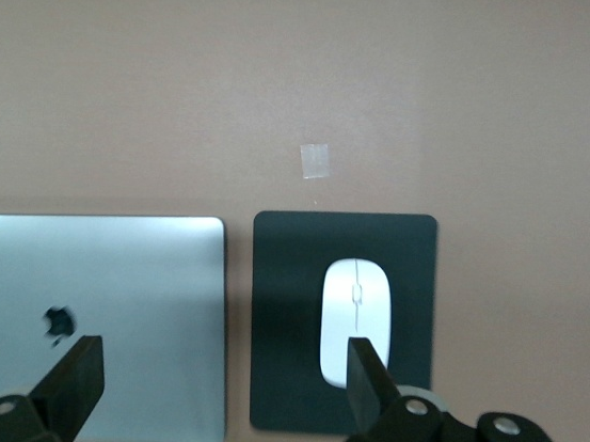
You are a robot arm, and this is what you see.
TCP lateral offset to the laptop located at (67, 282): Left by 16 cm
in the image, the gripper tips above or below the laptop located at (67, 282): Below
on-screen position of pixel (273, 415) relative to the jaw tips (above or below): Below
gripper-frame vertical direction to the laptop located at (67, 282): Down
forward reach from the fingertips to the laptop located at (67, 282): 21 cm
